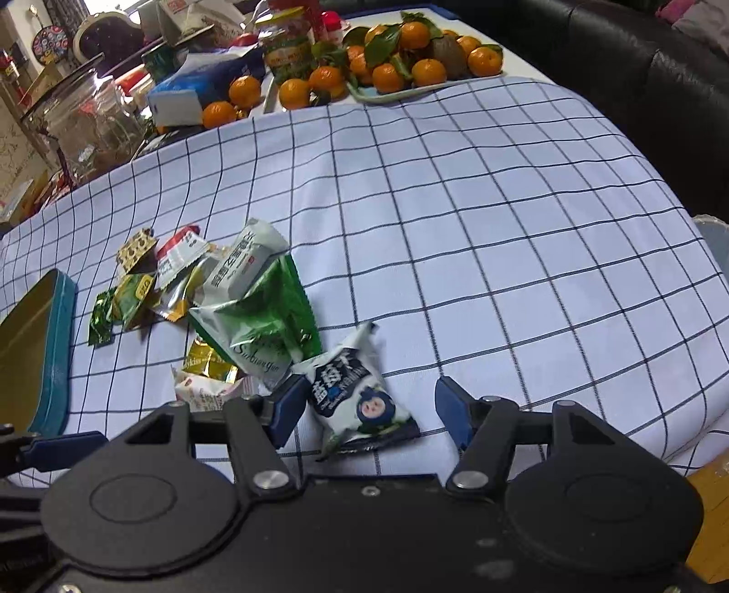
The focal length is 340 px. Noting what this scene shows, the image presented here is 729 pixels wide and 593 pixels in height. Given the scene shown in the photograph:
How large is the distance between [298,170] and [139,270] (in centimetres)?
17.2

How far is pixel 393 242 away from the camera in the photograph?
0.744 ft

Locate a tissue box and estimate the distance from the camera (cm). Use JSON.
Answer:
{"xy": [196, 86], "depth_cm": 31.0}

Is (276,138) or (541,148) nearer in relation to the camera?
(541,148)

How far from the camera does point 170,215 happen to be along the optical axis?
0.30 m

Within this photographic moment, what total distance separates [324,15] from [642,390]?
61.0cm

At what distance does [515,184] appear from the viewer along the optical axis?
0.786 ft

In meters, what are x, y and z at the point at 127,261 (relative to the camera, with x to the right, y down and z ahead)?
(-0.217, -0.035, 0.242)

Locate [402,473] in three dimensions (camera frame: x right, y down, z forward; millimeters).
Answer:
(14, 85, 151)

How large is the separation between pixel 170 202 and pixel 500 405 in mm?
366

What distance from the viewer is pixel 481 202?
9.23 inches

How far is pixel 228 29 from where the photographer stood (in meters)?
0.47

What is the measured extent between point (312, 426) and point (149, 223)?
29.1 centimetres

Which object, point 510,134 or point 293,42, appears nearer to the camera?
point 510,134

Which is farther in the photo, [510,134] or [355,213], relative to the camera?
[510,134]

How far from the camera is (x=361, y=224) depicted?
0.791ft

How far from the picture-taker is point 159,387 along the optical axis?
0.20 meters

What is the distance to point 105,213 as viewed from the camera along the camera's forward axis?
320 mm
